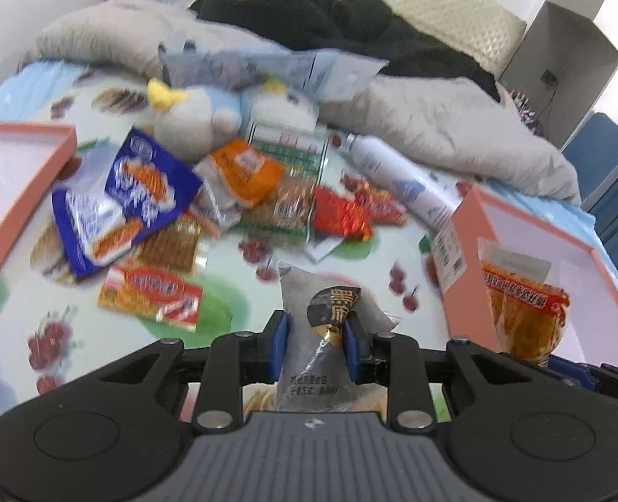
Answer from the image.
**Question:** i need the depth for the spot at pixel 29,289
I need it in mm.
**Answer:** The estimated depth of the spot at pixel 29,289 from the camera is 237 mm.

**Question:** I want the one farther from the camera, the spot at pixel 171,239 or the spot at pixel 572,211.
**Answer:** Of the spot at pixel 171,239 and the spot at pixel 572,211, the more remote from the camera is the spot at pixel 572,211.

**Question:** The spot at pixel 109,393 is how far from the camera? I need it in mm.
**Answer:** In this image, the depth of the spot at pixel 109,393 is roughly 62 mm.

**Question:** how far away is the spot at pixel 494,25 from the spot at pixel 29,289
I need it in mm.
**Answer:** The distance separating the spot at pixel 29,289 and the spot at pixel 494,25 is roughly 2264 mm.

